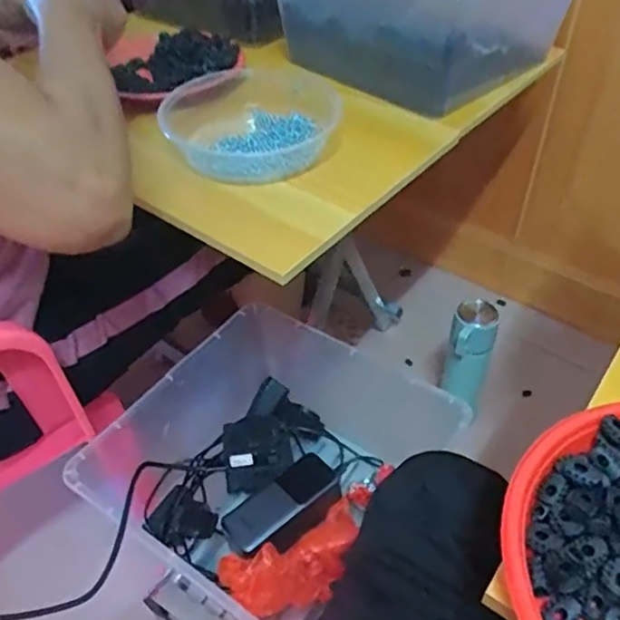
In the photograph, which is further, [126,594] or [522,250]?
[522,250]

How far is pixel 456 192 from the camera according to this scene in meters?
1.294

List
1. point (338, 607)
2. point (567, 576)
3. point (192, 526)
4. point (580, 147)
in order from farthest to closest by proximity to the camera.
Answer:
point (580, 147) > point (192, 526) > point (338, 607) > point (567, 576)

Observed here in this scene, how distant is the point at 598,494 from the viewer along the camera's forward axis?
14.68 inches

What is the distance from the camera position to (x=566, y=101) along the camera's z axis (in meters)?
1.005

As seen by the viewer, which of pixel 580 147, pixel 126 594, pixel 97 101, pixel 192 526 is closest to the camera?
pixel 97 101

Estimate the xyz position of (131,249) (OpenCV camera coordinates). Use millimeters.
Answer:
(-185, -63, 639)

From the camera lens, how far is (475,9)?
2.055 ft

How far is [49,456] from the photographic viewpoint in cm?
67.5

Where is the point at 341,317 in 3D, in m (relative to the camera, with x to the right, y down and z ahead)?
(0.056, 0.014, 1.105)

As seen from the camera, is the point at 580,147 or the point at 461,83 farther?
the point at 580,147

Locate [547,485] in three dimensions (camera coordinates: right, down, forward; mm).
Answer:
(148, 110, 385)

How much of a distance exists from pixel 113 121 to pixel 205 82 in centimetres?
30.6

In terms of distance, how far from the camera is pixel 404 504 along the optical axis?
1.569 feet

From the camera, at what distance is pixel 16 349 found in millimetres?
541

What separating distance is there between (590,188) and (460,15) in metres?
0.578

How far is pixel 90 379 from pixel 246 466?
197mm

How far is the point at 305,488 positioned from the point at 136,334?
25.3cm

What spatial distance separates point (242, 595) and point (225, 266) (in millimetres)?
346

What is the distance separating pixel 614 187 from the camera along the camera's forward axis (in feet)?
3.486

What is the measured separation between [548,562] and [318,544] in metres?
0.336

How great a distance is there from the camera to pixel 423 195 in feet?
4.233
